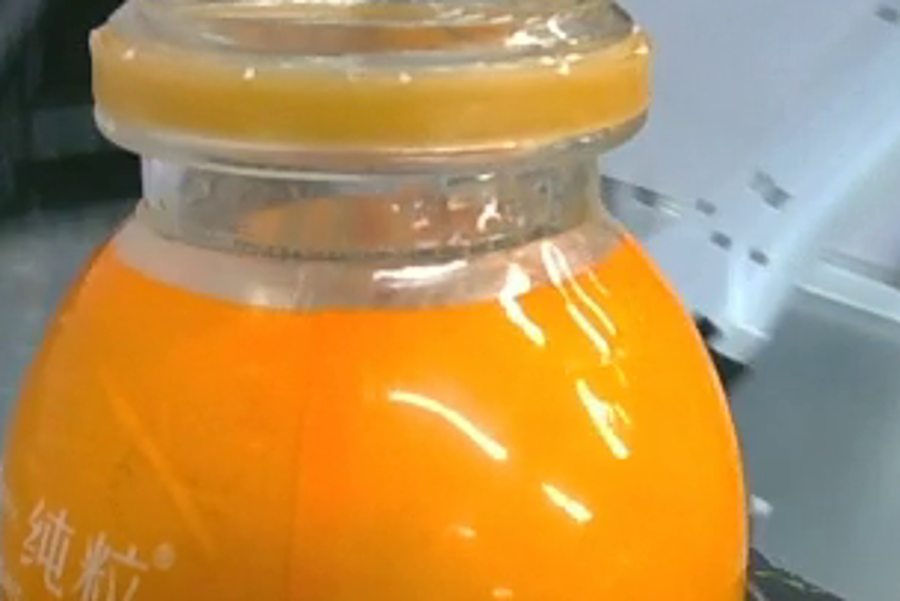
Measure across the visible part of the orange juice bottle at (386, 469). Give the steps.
Real size: about 5.4 cm
Edge pixels: (4, 469), (738, 469)
Apparent size = 738 - 4 = 734 px
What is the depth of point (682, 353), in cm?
8.8
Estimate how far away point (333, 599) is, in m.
0.071
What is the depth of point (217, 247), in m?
0.076
